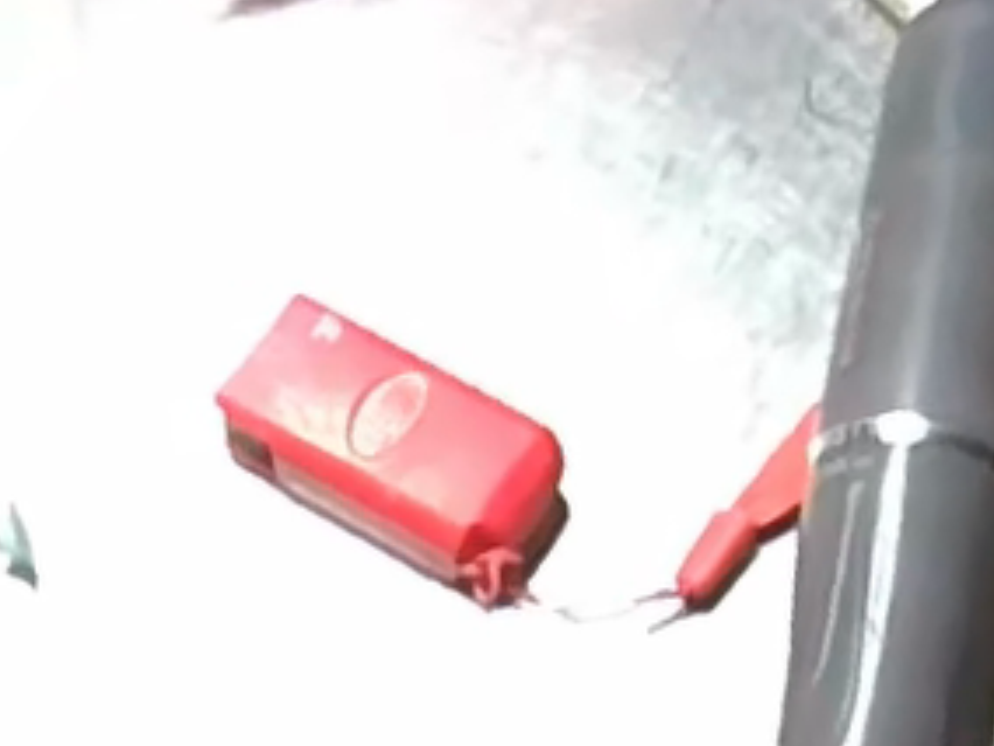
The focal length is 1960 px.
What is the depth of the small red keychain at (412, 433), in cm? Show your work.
Edges: (240, 361), (556, 537)
Actual size ≈ 4.9 cm
Apparent size = √((556 − 240)² + (537 − 361)²) = 362 px
Distance from the camera = focal length × actual size / apparent size = 1960 × 4.9 / 362 = 26.5 cm
